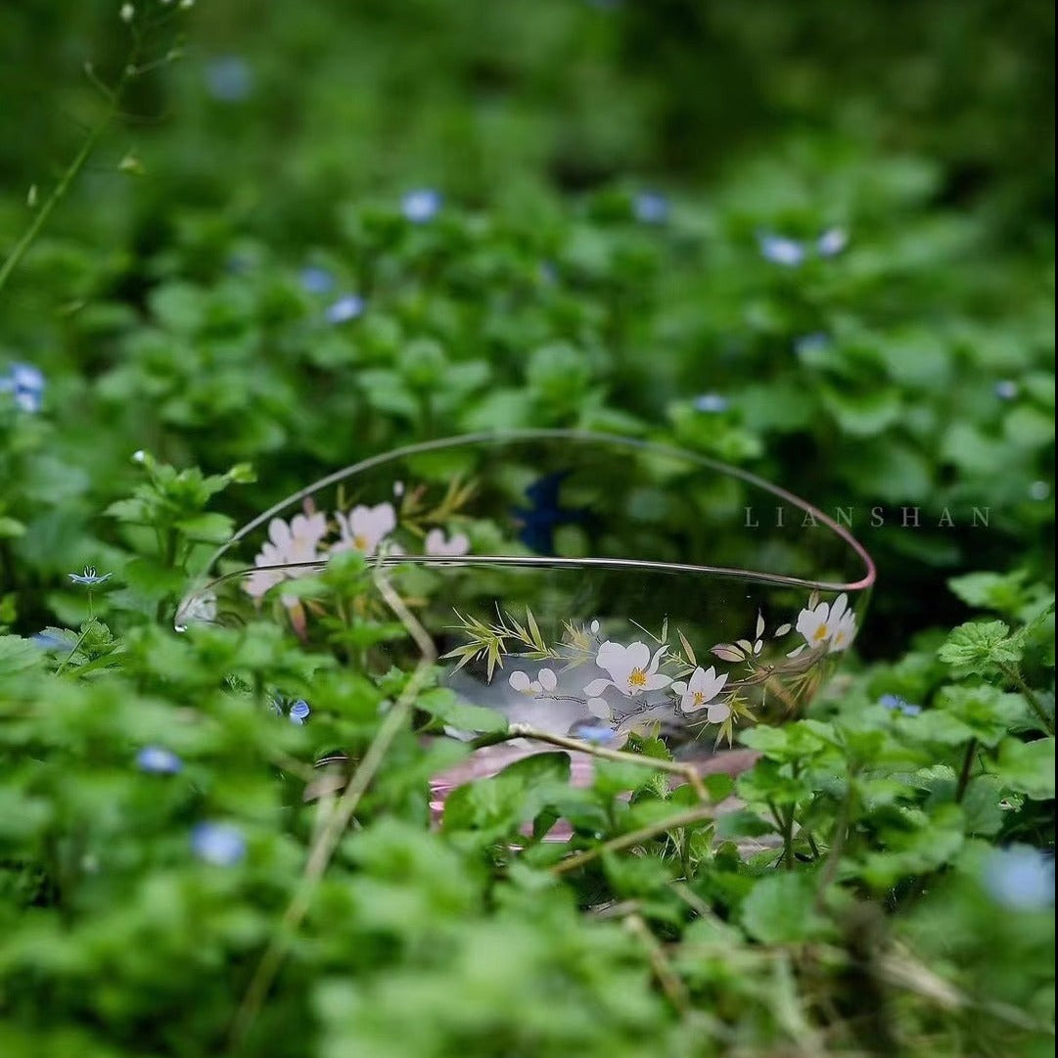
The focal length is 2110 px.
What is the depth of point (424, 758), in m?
0.301
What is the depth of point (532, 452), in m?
0.406
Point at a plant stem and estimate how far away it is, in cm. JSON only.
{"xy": [336, 819], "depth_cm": 29.6}
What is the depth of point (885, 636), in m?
0.446
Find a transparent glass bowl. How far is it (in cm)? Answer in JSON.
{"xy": [563, 584], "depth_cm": 36.3}
